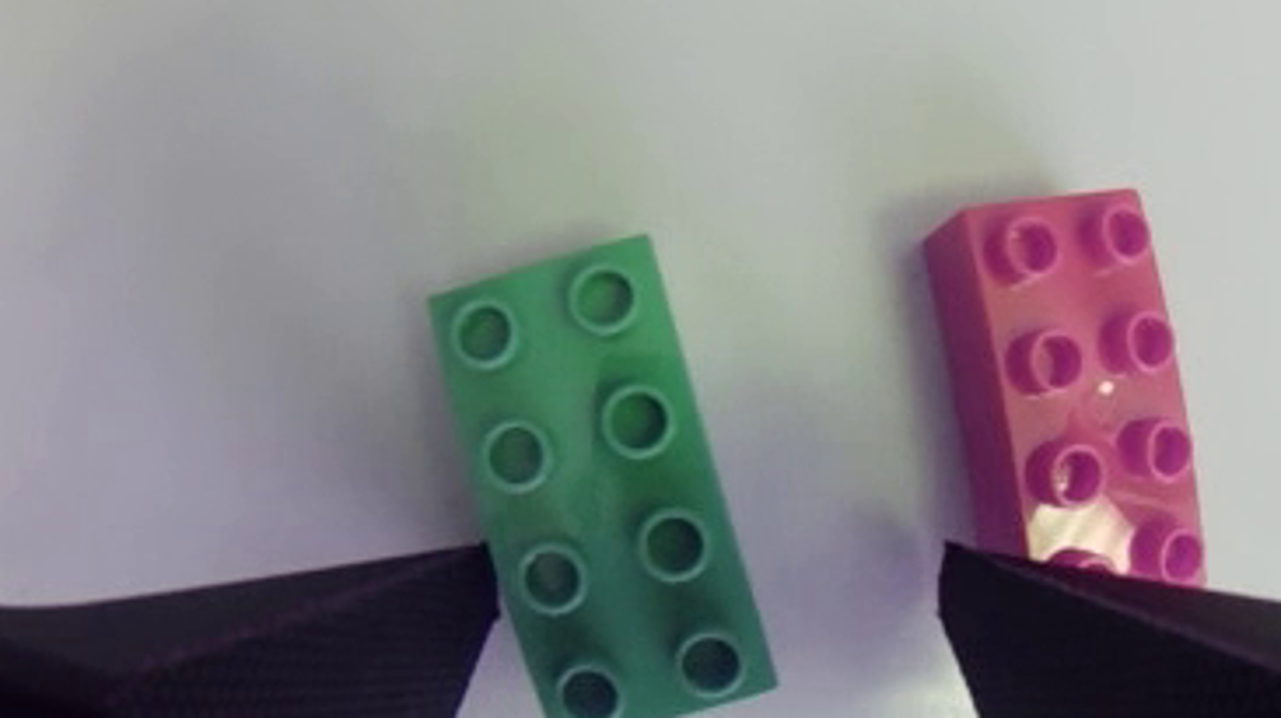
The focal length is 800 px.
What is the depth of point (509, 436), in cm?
10.1
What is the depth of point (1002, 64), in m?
0.13
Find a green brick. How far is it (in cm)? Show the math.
Location: (631, 611)
Opposite edges: (485, 525), (707, 461)
Size in pixels = sqrt((707 - 485)^2 + (525 - 461)^2) = 231 px
Real size ≈ 3.0 cm
Depth = focal length * real size / size in pixels = 800 * 3.0 / 231 = 10.4 cm
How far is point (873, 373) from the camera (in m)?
0.12
